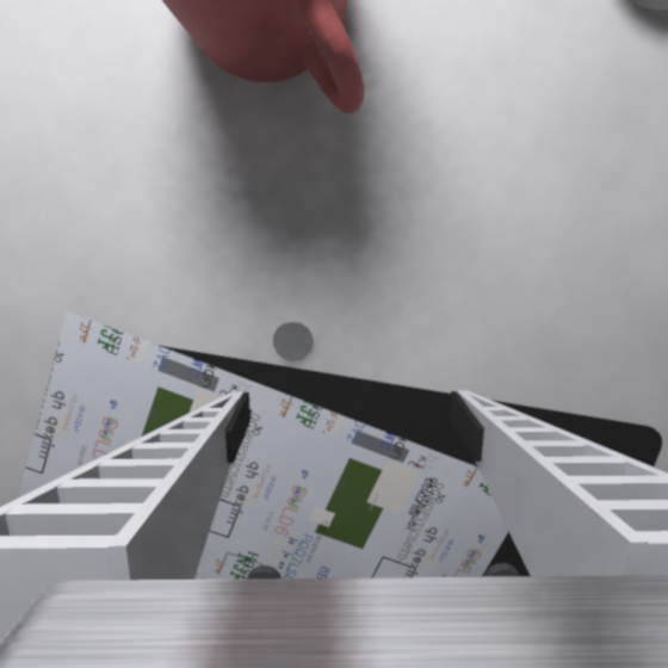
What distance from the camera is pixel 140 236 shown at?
24.3 centimetres

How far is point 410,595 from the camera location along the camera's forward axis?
5.5cm

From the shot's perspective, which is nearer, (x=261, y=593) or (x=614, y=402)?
(x=261, y=593)

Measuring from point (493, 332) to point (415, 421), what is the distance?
0.069m

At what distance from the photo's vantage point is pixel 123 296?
251 millimetres

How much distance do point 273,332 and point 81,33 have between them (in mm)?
174

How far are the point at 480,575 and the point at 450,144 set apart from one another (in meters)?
0.267

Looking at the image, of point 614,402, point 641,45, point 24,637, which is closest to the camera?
point 24,637

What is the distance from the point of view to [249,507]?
0.929 feet

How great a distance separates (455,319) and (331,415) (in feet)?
0.301

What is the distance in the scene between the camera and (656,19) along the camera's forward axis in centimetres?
21.5

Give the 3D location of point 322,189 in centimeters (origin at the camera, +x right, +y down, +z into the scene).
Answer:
(-0.6, -7.6, 23.6)

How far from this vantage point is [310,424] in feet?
0.881

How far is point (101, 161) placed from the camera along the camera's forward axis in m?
0.233

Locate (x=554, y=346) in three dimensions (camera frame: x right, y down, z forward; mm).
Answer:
(126, 7, 257)

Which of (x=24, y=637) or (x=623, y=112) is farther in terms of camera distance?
(x=623, y=112)

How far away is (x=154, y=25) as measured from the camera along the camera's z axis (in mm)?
217

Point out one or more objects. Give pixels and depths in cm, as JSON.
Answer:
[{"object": "coin", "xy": [292, 340], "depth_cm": 25.5}]
